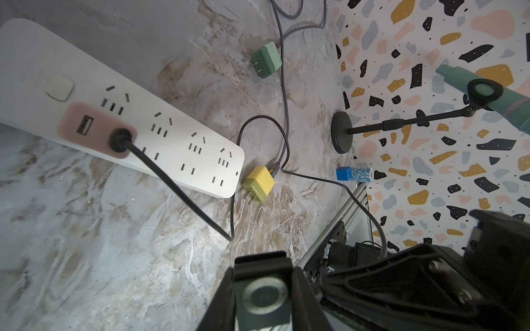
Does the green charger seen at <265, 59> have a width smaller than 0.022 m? no
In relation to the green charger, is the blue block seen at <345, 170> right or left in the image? right
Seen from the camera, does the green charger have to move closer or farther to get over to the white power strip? closer
